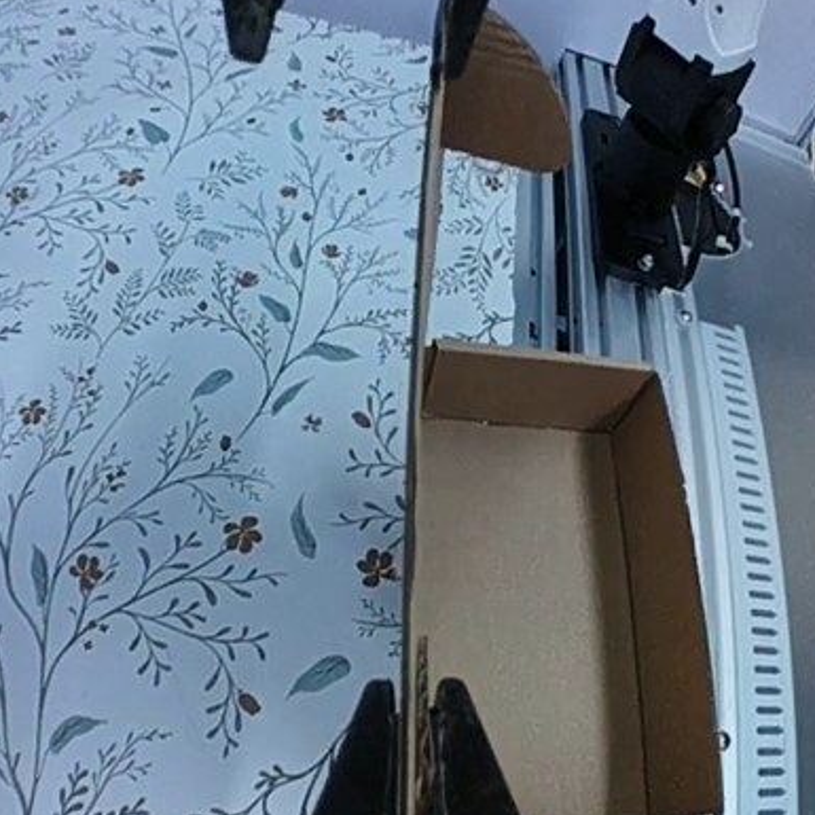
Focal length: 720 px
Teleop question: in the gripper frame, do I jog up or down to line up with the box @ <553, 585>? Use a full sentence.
To aim directly at the box @ <553, 585>, the end effector must shift, in its own frame, down.
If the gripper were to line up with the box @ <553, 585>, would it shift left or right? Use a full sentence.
To reach the box @ <553, 585>, the hand has to go right.
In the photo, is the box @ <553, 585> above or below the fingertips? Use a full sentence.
In the photo, the box @ <553, 585> is above the fingertips.
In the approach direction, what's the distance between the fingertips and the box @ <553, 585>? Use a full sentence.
The remaining forward travel before the fingers are even with the box @ <553, 585> is 0.137 m.
